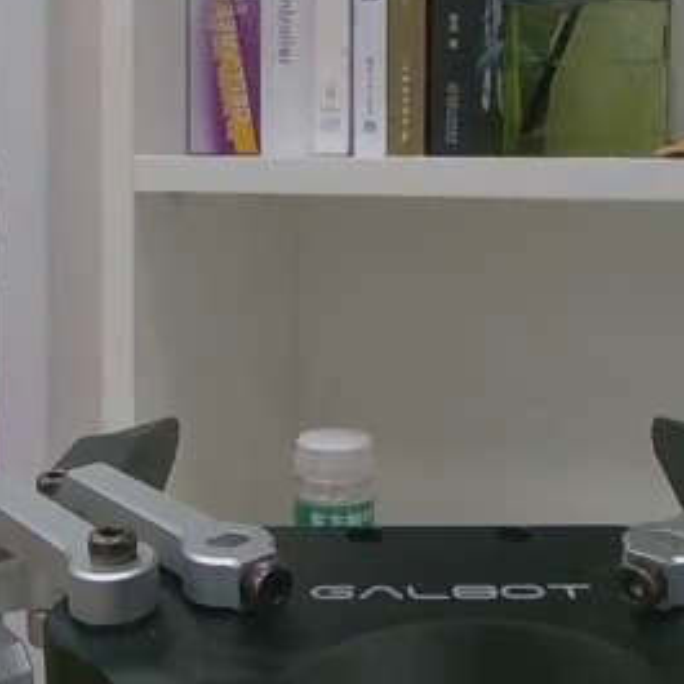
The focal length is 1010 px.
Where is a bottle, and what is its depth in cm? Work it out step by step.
Location: (329, 455)
Opposite edges: (298, 477), (372, 477)
Size in pixels = 372 - 298 = 74 px
Physical size: about 3.7 cm
Depth = focal length * physical size / size in pixels = 1010 * 3.7 / 74 = 50.5 cm
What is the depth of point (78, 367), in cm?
79.6
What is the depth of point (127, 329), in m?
0.50
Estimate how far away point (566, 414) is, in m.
0.68
